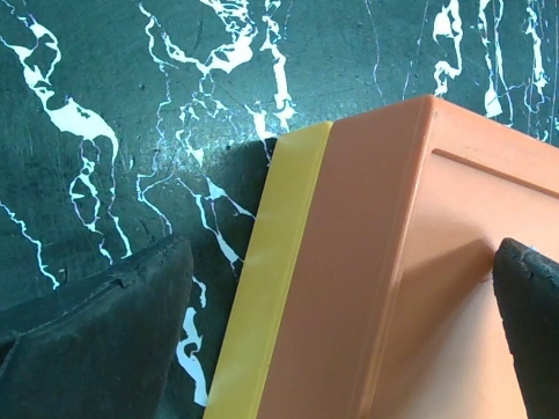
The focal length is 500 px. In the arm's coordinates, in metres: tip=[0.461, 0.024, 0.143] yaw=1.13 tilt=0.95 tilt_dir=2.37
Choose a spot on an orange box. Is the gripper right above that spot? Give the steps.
Orange box: at (366, 372)
Spot straight below the gripper: (244, 218)
Gap right in the picture ≈ -0.002 m
Gap up in the picture ≈ -0.032 m
Picture right, in the arm's axes = (cos(yaw), sin(yaw)) = (cos(1.13), sin(1.13)) = (0.427, 0.904)
Picture up, in the arm's axes = (-sin(yaw), cos(yaw)) = (-0.904, 0.427)
Move = gap right × picture right + gap up × picture up = -0.002 × (0.427, 0.904) + (-0.032) × (-0.904, 0.427) = (0.028, -0.015) m
New position = tip + move = (0.461, 0.024) + (0.028, -0.015) = (0.489, 0.009) m
Length of the move = √(0.028² + (-0.015)²) = 0.032 m
Lined up (within 0.02 m)? 0.032 ≥ 0.02, so no
